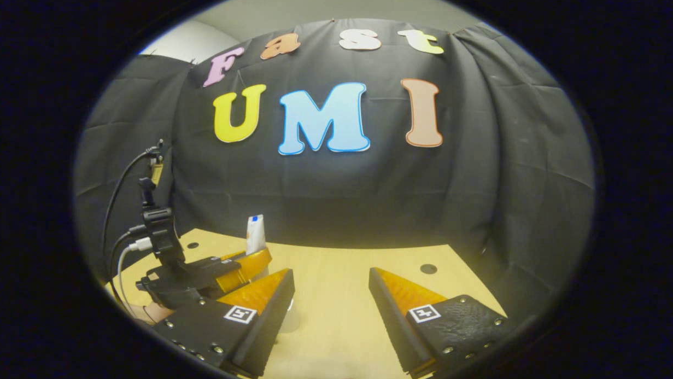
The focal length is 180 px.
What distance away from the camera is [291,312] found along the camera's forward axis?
0.28m

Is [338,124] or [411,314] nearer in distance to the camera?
[411,314]

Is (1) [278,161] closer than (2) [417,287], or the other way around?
(2) [417,287]

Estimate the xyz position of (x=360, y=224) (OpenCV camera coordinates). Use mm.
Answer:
(90, 148, 641)

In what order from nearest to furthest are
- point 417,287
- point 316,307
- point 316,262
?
1. point 417,287
2. point 316,307
3. point 316,262

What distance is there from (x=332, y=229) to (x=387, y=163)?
0.35 meters

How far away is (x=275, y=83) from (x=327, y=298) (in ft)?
2.95

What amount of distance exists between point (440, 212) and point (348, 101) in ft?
1.87

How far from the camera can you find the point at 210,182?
733 millimetres

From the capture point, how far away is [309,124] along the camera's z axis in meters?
0.61

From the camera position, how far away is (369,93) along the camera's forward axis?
533mm

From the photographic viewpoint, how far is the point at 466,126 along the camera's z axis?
478mm

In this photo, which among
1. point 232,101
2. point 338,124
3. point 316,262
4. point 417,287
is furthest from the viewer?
point 232,101

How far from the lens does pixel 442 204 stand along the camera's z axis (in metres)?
0.56

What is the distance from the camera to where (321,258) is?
505 millimetres

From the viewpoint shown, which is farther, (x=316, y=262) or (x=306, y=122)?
(x=306, y=122)

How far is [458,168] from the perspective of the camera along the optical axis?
521 millimetres

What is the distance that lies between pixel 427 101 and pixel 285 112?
54.0cm

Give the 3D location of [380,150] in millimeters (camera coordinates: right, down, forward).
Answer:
(147, -151, 567)

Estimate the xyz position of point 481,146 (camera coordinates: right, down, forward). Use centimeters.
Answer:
(54.9, -19.3, 47.6)

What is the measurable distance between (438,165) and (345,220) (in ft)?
1.34

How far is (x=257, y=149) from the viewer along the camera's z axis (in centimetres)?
67.2

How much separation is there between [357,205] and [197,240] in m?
0.68
